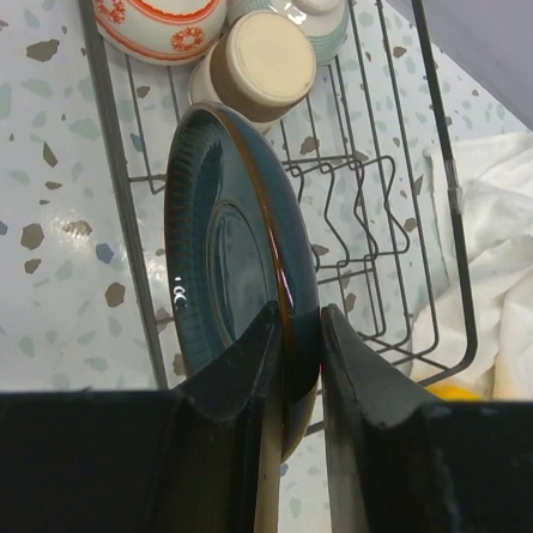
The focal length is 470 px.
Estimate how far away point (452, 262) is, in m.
0.518
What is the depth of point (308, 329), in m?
0.125
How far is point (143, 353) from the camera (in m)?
0.367
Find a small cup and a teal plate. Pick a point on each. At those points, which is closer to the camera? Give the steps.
Small cup: at (258, 71), depth ≈ 30.8 cm
Teal plate: at (240, 256), depth ≈ 19.6 cm
Compare the depths: 19.6 < 30.8
Closer to the camera: teal plate
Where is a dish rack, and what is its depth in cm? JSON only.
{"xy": [357, 170], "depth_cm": 47.3}
